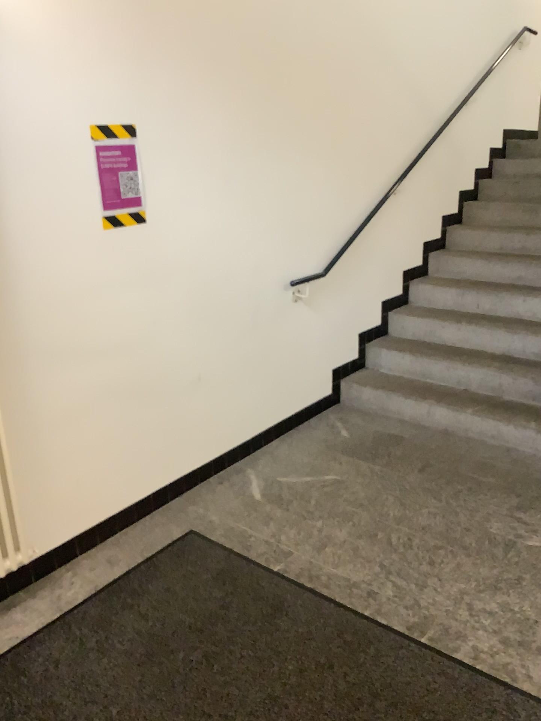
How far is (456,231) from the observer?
16.0 feet

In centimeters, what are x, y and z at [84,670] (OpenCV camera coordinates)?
(-58, 99, 189)

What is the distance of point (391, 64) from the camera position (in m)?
3.74

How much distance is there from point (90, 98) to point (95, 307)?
0.75 meters

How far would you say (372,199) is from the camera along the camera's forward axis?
382 centimetres

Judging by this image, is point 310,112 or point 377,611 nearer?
point 377,611

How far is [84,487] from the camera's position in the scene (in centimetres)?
244

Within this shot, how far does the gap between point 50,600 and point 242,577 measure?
0.69m

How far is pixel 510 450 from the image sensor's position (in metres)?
3.16

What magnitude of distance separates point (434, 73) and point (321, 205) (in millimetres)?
1617

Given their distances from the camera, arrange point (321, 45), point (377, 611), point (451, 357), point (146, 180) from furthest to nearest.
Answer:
point (451, 357) → point (321, 45) → point (146, 180) → point (377, 611)

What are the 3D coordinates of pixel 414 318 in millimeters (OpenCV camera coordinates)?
(987, -234, 4125)

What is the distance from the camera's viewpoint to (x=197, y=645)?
197cm

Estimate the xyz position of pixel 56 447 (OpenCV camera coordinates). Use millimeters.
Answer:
(-807, 361, 2293)

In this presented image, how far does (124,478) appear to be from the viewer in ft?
8.54

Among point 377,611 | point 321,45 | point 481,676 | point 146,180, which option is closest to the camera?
point 481,676

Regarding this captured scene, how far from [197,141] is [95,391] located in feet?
3.75

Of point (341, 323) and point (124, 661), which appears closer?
point (124, 661)

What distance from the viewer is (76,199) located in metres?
2.19

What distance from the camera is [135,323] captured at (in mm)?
2506

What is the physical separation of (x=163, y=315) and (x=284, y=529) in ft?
3.46

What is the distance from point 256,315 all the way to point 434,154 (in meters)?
2.03

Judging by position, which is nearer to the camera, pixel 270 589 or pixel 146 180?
pixel 270 589
